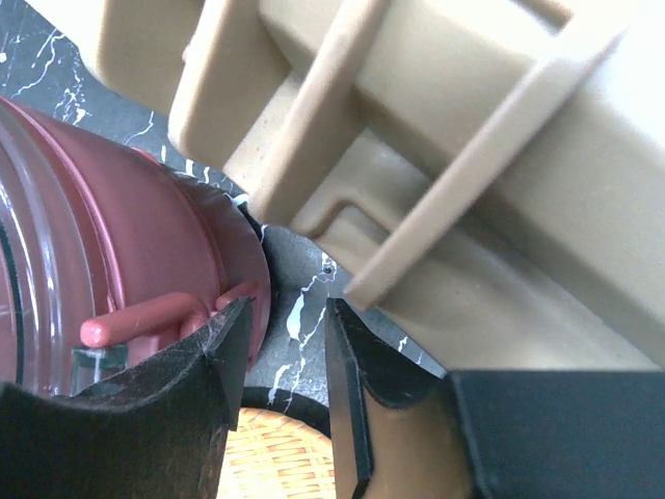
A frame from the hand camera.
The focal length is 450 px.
Is the woven plate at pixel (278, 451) less than 18 cm from where the fingers end? (Y/N)

Y.

